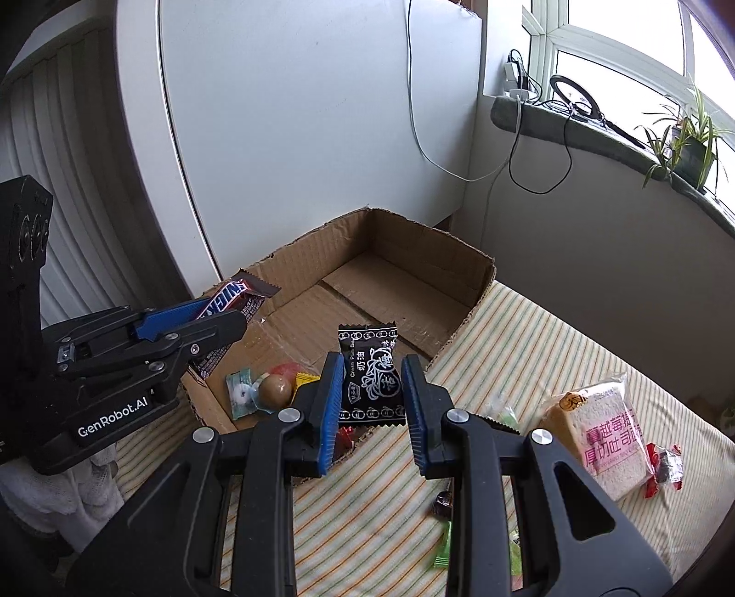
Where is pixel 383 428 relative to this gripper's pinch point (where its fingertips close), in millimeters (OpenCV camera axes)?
(10, 68, 66)

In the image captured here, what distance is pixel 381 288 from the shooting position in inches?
11.73

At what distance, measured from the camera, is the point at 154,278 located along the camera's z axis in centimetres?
32.6

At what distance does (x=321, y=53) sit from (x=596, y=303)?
0.731 metres

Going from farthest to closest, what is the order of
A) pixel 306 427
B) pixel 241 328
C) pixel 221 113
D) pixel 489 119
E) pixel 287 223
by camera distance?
pixel 489 119, pixel 287 223, pixel 221 113, pixel 241 328, pixel 306 427

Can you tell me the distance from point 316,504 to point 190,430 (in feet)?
0.398

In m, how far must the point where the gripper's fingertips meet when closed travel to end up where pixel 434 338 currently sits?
0.134

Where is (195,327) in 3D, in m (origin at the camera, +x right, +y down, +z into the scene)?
(-0.084, 0.018, 0.118)

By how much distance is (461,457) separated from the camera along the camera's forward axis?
0.204 ft

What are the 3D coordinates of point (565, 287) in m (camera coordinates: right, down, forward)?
(0.480, -0.007, 0.572)

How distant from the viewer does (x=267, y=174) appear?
0.899 feet

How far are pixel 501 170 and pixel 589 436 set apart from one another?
58.4 cm

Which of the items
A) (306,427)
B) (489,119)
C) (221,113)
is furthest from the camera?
(489,119)

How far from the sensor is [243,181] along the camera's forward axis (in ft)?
0.840

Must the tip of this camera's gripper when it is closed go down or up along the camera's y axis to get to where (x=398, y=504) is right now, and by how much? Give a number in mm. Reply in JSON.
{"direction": "down", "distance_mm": 108}

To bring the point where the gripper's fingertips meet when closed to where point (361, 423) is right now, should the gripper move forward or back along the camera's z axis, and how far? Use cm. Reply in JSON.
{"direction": "back", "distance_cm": 2.6}

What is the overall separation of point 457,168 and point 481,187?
0.274 feet

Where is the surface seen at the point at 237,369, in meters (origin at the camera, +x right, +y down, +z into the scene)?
(-0.116, 0.070, 0.223)

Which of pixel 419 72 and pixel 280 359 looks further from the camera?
pixel 419 72

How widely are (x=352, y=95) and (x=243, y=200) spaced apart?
190 millimetres

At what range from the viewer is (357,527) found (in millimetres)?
137

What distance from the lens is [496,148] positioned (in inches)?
21.29

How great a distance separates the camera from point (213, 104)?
0.611 ft

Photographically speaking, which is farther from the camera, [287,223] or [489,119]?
[489,119]

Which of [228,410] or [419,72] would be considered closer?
[228,410]

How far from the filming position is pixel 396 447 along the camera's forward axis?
0.602 ft

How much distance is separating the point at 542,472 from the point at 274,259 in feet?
0.833
